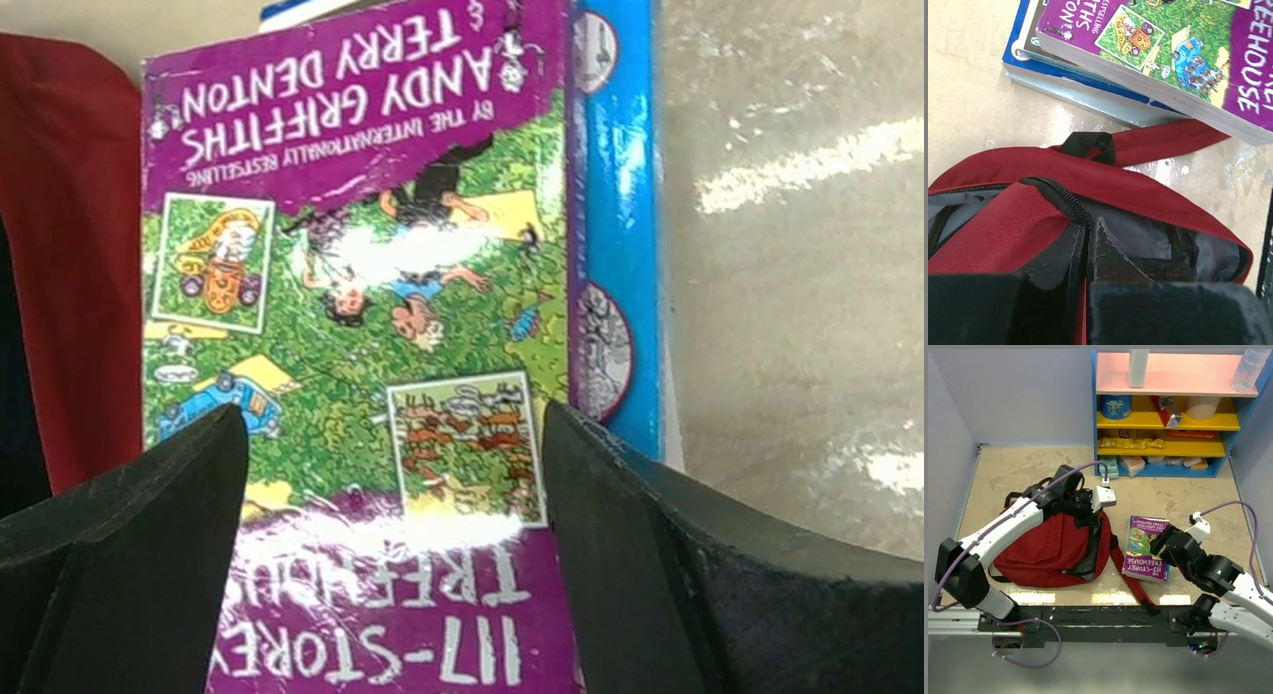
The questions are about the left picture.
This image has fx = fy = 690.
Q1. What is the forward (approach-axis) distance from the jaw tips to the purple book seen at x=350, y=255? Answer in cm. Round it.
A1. 5 cm

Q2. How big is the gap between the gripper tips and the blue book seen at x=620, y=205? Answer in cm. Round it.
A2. 8 cm

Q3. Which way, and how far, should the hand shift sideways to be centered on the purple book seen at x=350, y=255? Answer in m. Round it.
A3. 0.01 m left

